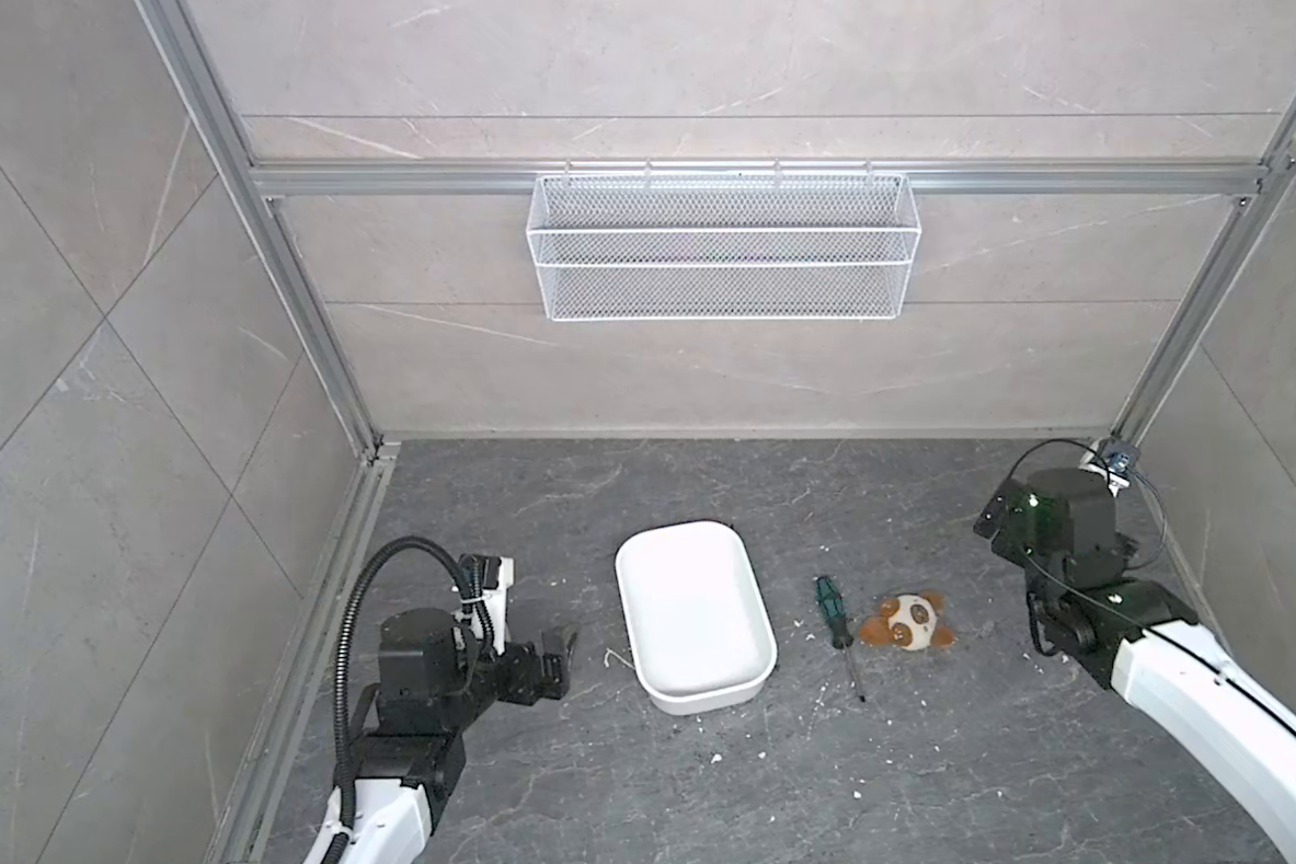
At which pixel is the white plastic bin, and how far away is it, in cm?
(701, 631), 101.3 cm
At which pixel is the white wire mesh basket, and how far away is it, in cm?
(596, 254), 90.0 cm
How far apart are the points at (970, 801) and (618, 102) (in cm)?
86.1
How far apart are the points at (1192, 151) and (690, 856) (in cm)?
98.0
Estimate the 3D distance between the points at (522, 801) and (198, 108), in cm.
81.8
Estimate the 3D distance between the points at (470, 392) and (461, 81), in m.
0.451
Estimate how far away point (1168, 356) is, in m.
1.132
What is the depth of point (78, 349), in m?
0.709
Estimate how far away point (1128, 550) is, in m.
0.764
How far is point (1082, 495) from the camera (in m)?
0.617
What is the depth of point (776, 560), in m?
1.085
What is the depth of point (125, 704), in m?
0.767
